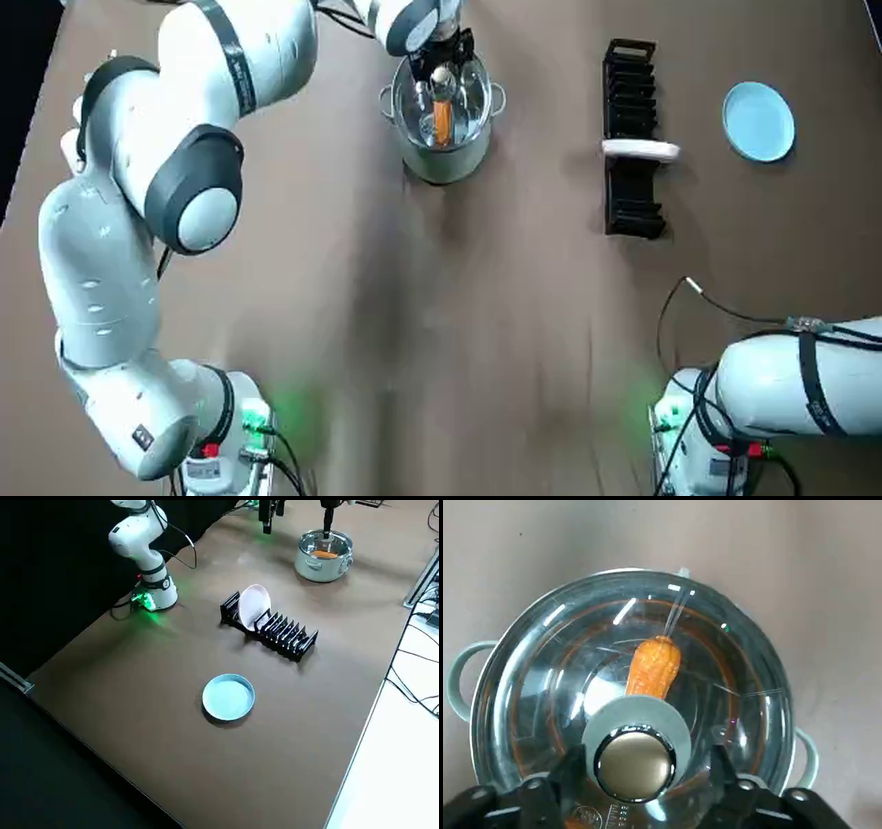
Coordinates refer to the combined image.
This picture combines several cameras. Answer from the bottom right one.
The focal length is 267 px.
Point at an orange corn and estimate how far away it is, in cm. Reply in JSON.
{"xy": [652, 668], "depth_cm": 23.8}
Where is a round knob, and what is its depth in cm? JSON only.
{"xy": [633, 764], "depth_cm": 13.9}
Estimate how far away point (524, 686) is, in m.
0.21
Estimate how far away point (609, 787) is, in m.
0.14
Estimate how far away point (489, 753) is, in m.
0.19
